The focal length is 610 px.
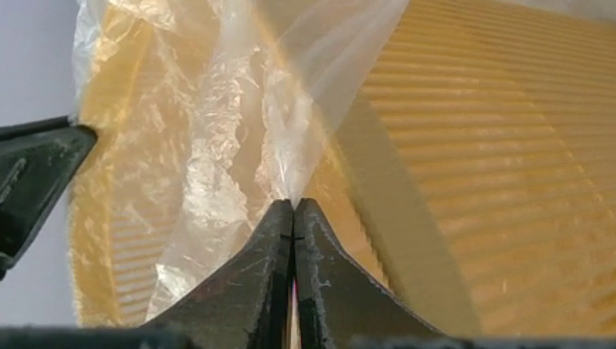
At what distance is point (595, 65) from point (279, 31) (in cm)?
18.9

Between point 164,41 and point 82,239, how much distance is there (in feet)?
0.464

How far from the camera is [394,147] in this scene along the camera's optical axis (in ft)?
0.554

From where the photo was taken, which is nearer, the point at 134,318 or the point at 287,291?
the point at 287,291

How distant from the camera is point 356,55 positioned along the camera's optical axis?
0.161 metres

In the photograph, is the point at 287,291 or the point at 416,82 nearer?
the point at 287,291

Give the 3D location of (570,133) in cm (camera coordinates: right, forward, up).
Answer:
(9.9, 23.0, 1.6)

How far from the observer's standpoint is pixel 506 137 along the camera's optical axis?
20.8 centimetres

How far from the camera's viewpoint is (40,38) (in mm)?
767

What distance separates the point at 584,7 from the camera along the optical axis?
39.5 cm

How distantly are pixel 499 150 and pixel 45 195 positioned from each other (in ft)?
0.763

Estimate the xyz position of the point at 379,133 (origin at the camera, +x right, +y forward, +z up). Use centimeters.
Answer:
(2.0, 16.9, 1.2)

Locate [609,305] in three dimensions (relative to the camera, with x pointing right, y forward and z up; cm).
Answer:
(9.1, 18.6, -3.9)

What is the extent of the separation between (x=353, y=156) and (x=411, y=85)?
2.16 inches

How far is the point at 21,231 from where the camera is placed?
0.323 meters

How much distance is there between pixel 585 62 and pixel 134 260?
0.254m

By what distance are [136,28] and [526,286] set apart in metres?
0.185

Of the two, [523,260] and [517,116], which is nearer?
[523,260]

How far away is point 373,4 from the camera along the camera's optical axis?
175mm

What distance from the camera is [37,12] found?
2.501 feet

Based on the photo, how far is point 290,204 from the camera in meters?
0.137

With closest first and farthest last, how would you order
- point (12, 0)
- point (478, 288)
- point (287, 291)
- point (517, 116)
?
point (287, 291) < point (478, 288) < point (517, 116) < point (12, 0)

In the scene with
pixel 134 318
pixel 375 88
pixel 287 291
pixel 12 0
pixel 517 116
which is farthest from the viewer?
pixel 12 0
